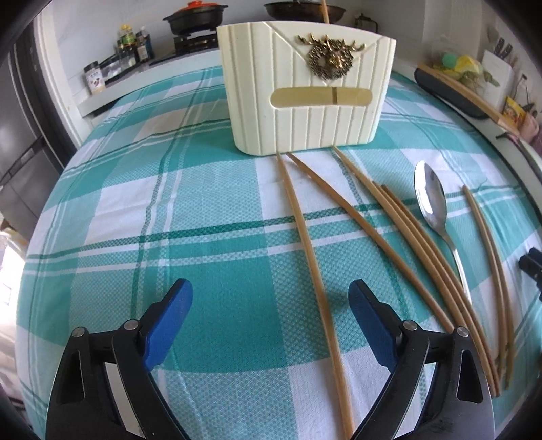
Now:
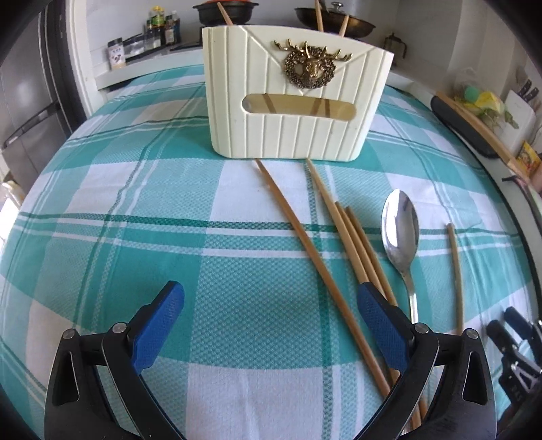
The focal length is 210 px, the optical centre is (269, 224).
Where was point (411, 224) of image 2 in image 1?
[439, 191]
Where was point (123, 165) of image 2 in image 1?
[142, 182]
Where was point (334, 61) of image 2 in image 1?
[351, 51]
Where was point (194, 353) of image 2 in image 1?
[291, 354]
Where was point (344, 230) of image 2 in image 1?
[388, 205]
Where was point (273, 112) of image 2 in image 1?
[300, 105]
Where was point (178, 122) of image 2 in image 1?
[186, 130]
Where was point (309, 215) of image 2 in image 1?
[353, 197]
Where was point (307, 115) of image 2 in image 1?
[331, 105]
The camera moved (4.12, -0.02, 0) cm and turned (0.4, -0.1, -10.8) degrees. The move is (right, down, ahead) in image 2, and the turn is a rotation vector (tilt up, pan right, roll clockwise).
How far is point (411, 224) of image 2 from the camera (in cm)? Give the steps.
In image 1: (439, 191)
Lens distortion: too large to triangulate
Estimated depth ≈ 13.9 cm
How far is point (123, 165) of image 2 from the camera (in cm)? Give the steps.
In image 1: (142, 182)
Lens distortion: too large to triangulate
Estimated depth ≈ 18.5 cm
